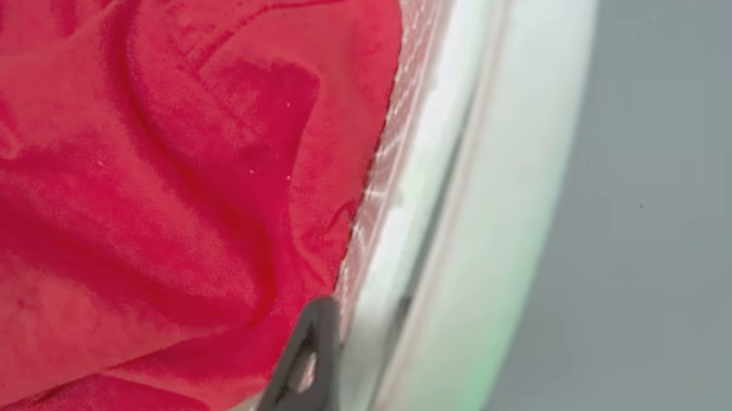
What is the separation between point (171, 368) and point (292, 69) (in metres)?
0.095

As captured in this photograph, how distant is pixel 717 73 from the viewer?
0.367 metres

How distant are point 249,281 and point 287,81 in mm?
58

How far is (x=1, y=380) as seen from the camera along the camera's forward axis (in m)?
0.159

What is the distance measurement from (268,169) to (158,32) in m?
0.048

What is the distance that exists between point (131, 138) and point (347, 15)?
71 millimetres

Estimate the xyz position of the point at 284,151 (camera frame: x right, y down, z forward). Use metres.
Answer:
(-0.024, -0.016, 0.182)

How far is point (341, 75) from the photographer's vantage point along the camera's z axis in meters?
0.178

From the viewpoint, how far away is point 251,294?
177mm

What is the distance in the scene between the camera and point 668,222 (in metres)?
0.351

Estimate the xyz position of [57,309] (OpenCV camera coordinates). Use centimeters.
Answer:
(-8.5, 2.8, 16.2)

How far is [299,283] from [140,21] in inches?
3.42

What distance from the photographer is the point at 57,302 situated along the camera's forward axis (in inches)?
6.42

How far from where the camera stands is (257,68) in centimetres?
17.7

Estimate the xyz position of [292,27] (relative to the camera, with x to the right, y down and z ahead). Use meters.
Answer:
(-0.021, -0.049, 0.177)

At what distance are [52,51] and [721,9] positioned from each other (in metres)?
0.364

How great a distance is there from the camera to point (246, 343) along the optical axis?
0.182 meters

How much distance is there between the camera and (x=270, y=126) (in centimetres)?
18.0
